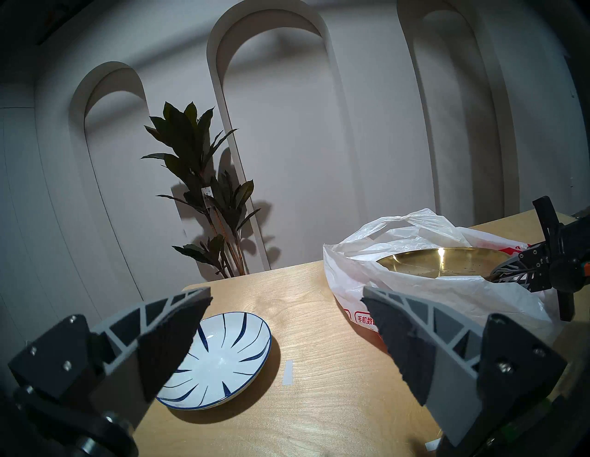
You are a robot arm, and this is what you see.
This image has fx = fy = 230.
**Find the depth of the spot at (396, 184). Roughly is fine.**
1.48 m

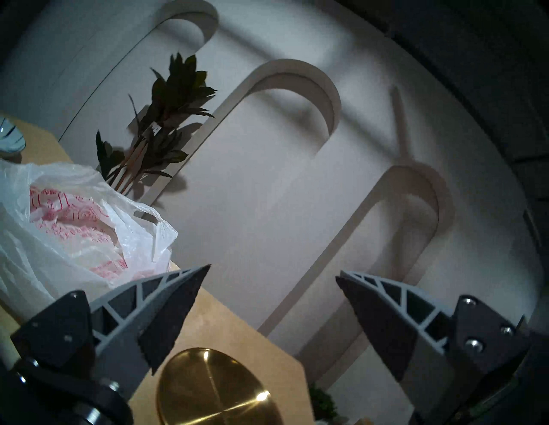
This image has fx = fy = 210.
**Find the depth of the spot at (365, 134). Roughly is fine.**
1.56 m

